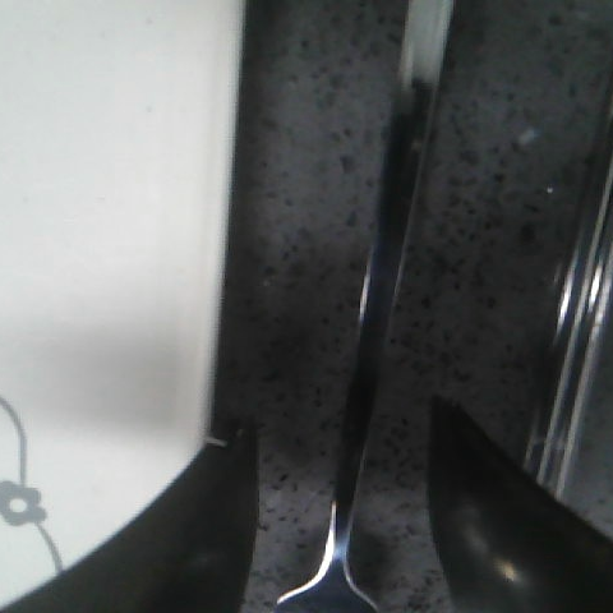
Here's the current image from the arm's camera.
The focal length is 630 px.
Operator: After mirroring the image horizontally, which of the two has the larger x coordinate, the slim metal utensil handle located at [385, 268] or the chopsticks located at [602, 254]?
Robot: the slim metal utensil handle
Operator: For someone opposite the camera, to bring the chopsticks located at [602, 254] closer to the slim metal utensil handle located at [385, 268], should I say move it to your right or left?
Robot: right
